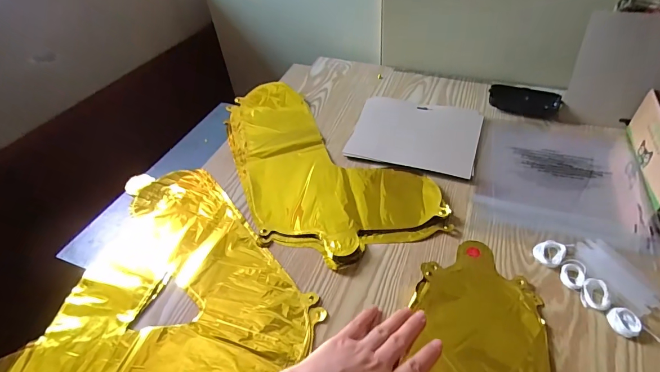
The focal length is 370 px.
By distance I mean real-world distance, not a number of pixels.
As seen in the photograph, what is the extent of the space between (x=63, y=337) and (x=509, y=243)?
519 mm

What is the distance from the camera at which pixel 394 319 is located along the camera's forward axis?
0.377m

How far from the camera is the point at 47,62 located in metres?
0.808

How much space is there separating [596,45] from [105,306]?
0.774 metres

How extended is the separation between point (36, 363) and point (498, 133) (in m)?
0.675

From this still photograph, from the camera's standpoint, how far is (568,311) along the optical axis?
38.0cm

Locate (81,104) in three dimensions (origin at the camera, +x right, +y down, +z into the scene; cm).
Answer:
(-59.2, -19.4, 87.6)

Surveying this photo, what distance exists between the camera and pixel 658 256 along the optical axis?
0.420m

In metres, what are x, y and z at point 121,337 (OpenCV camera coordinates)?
(-0.226, 0.164, 0.398)

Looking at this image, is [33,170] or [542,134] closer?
[542,134]

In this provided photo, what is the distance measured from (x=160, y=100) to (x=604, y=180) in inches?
40.39

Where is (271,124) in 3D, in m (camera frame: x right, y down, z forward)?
(-0.105, -0.109, 0.656)

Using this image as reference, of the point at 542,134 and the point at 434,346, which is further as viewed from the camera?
the point at 542,134

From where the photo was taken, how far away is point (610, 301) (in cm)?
38.0

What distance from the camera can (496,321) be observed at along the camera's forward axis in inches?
14.79

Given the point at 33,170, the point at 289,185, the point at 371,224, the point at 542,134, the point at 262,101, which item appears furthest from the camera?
the point at 33,170

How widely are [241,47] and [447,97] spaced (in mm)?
618

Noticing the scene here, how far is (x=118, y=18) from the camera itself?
0.910 metres

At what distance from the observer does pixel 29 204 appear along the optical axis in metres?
0.816

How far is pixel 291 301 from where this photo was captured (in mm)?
409

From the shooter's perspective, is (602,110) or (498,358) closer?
(498,358)

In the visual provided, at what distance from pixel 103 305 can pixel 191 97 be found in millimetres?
779

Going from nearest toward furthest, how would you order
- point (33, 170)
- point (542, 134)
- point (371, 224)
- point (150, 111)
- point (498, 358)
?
1. point (498, 358)
2. point (371, 224)
3. point (542, 134)
4. point (33, 170)
5. point (150, 111)
